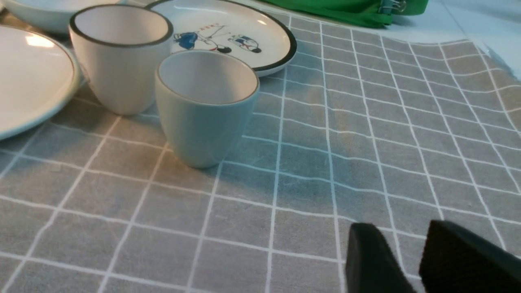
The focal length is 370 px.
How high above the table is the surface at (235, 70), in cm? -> 6.6
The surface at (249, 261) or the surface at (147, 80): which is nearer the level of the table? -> surface at (249, 261)
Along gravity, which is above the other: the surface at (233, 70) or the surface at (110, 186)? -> surface at (233, 70)
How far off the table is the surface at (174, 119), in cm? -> 5.1
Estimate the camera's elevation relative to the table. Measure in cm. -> 22.1
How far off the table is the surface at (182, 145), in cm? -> 2.6
